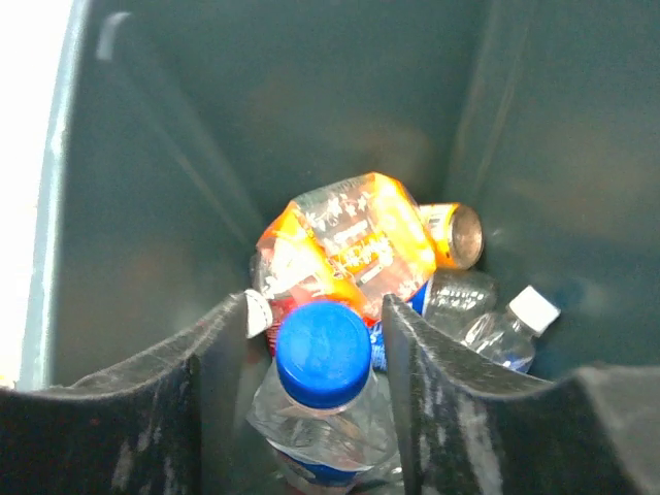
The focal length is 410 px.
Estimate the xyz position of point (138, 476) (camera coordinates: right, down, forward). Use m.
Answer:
(-0.032, 0.037, 0.066)

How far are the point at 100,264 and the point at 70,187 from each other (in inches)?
1.25

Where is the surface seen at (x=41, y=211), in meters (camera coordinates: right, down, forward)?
(-0.106, -0.014, 0.145)

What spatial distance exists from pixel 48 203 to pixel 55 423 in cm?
12.9

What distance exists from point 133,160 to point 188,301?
7.9 centimetres

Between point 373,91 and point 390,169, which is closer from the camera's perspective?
point 373,91

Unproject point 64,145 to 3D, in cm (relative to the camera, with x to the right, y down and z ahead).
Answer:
(-10.7, -4.2, 15.9)

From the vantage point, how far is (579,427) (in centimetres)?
3.7

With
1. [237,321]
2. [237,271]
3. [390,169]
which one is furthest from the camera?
[390,169]

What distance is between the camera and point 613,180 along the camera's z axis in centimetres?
23.8

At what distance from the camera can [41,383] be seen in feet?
0.388

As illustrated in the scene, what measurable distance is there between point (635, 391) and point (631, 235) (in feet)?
0.819

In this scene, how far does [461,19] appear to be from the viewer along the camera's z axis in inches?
11.50

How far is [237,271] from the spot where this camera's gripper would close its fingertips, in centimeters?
16.9

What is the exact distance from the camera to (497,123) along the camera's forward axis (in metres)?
0.342

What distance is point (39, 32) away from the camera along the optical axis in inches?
14.09

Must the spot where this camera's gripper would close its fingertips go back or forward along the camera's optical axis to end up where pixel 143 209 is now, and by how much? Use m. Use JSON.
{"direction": "forward", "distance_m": 0.051}

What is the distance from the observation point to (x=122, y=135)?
0.199m

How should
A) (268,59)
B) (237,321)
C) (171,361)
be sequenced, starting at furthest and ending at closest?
(268,59) → (237,321) → (171,361)

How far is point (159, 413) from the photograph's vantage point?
70 mm

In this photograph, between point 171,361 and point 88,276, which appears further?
point 88,276

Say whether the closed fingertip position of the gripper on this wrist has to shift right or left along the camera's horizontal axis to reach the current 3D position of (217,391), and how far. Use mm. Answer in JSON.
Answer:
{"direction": "left", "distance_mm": 24}

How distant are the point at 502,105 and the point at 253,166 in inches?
8.23

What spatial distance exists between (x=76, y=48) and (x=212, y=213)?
0.413 ft

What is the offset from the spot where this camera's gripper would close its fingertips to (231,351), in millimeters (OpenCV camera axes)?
(-24, 10, -31)

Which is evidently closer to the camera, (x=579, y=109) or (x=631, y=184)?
(x=631, y=184)

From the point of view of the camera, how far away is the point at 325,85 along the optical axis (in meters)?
0.305
